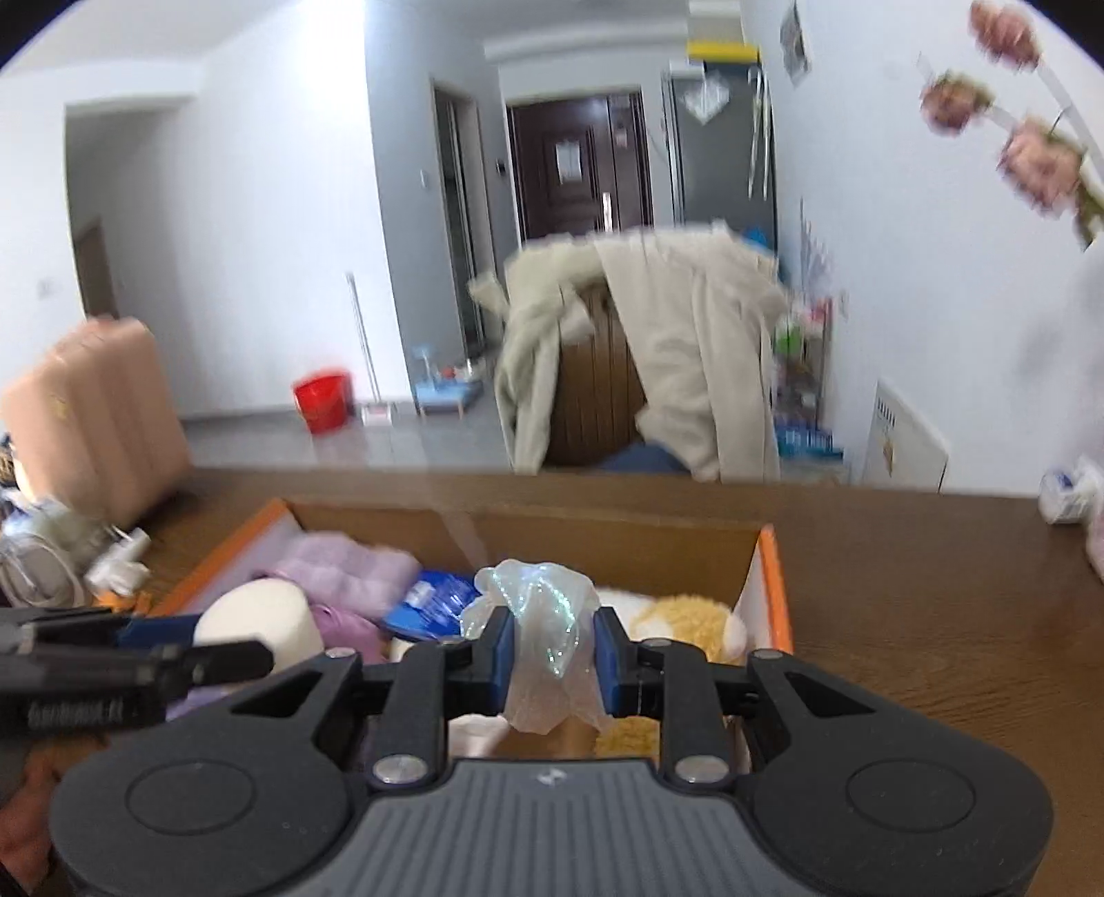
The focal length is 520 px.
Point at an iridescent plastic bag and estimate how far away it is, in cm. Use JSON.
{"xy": [553, 602], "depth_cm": 13.6}
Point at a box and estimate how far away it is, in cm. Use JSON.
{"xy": [730, 565], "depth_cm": 27.4}
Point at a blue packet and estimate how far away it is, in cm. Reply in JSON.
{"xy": [435, 602], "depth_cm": 29.6}
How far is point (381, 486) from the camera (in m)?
0.494
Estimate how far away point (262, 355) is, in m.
2.778
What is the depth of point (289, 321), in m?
2.616
